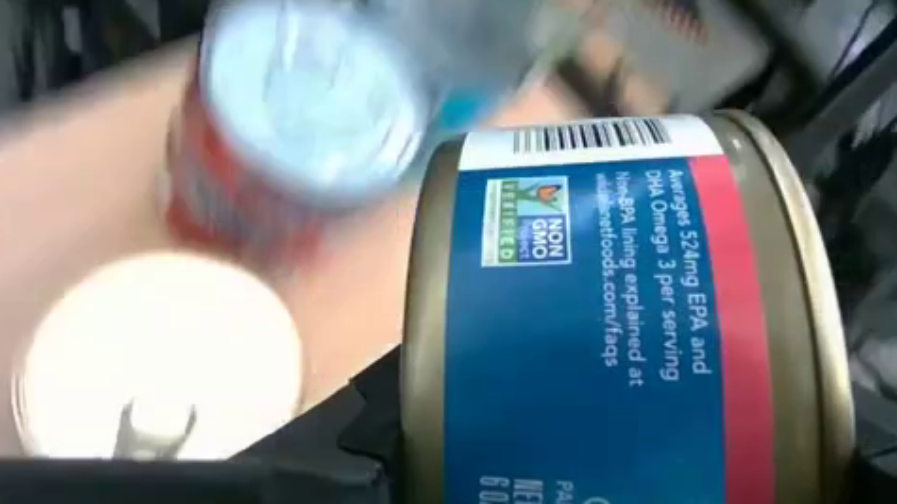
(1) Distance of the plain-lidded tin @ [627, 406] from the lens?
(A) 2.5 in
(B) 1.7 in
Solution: A
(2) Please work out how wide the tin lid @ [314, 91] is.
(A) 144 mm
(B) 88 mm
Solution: B
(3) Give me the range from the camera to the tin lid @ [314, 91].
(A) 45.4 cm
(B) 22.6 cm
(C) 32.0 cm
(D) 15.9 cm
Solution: B
